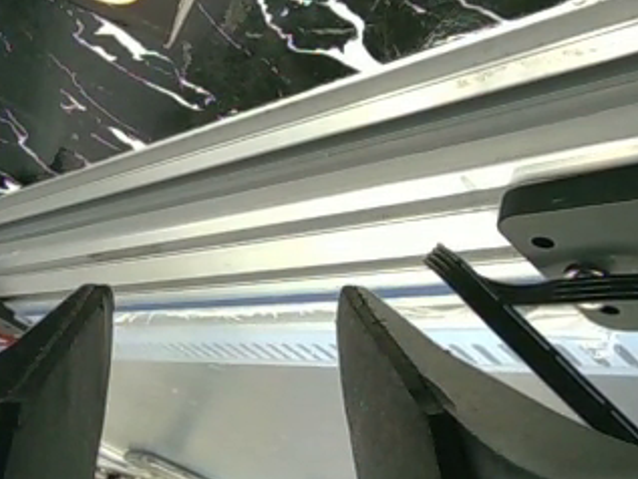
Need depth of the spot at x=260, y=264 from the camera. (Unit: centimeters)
33 centimeters.
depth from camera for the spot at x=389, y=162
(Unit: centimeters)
24 centimeters.
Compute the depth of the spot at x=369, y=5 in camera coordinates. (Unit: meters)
0.18 meters.
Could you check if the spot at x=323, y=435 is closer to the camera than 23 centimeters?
Nope.
